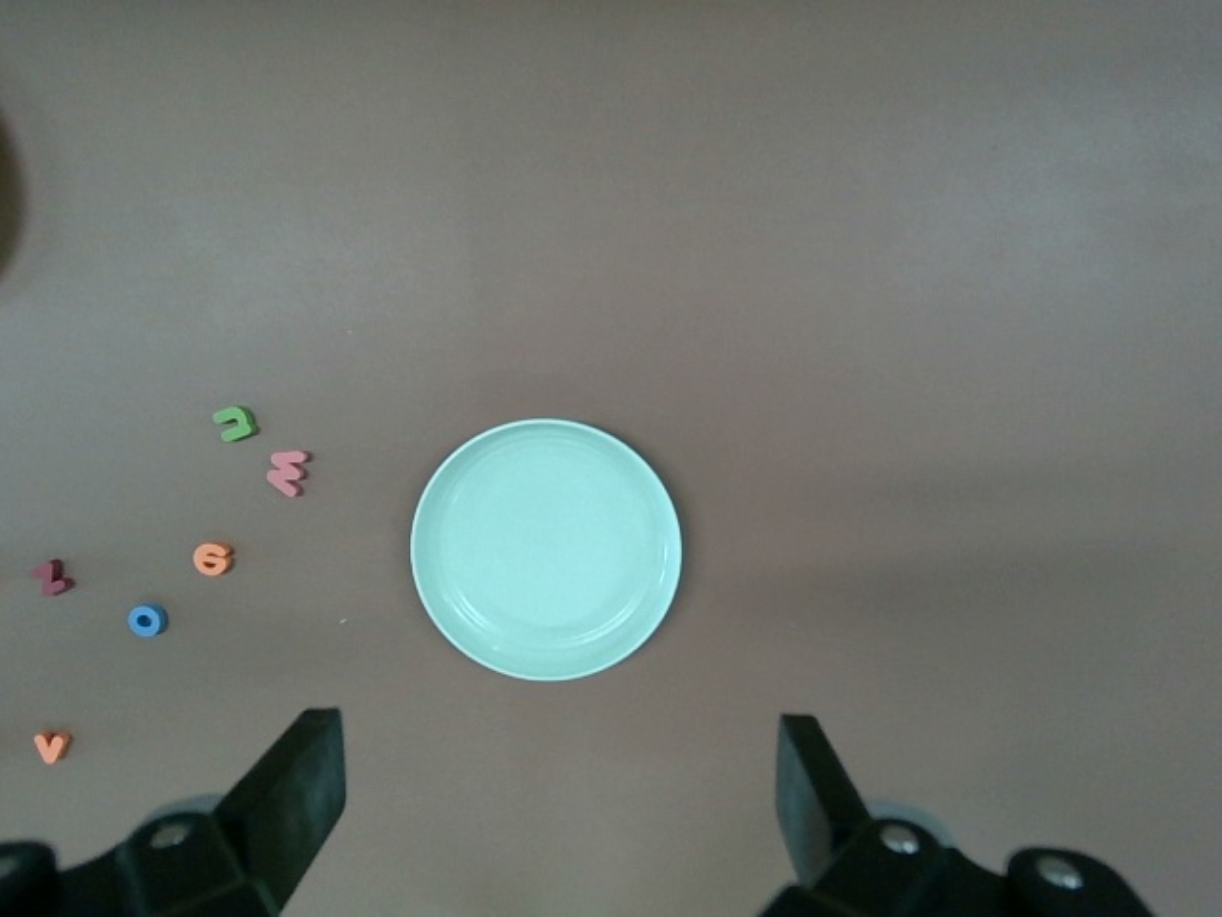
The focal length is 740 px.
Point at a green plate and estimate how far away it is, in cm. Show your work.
Pixel: (548, 549)
Edge pixels: (411, 550), (682, 550)
Size in the image = 682 - 411 = 271 px
Physical size ≈ 19.9 cm
Distance = focal length * physical size / size in the image = 740 * 19.9 / 271 = 54.3 cm
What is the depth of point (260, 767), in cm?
12.5
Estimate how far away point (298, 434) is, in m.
0.552
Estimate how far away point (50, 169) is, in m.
0.523
